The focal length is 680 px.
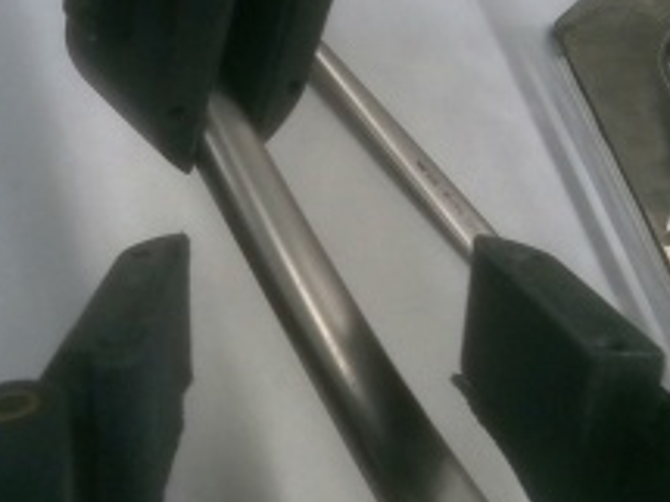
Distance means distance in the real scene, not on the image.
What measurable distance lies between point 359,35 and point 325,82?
0.085ft

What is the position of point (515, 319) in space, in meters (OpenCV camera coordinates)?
(0.022, 0.008, 0.085)

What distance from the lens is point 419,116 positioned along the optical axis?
0.661ft

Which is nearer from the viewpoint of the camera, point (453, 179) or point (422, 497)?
point (422, 497)

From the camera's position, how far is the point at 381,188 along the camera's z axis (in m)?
0.184

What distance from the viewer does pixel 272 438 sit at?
145 millimetres

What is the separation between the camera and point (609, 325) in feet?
0.247

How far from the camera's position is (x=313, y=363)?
94mm

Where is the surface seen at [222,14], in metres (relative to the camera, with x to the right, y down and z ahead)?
(-0.014, -0.028, 0.080)

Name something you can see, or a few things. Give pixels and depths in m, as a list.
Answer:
- clamped handle (341,335): 0.094 m

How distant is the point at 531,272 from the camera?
0.283 feet

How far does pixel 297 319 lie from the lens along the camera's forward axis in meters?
0.096

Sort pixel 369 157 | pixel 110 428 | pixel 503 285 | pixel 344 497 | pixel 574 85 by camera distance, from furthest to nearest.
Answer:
pixel 574 85
pixel 369 157
pixel 344 497
pixel 503 285
pixel 110 428

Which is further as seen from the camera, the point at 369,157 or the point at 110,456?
the point at 369,157

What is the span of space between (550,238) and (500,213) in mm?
18

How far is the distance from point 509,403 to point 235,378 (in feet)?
0.240

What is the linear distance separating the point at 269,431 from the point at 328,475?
0.053ft

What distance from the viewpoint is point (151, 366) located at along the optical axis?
71 millimetres
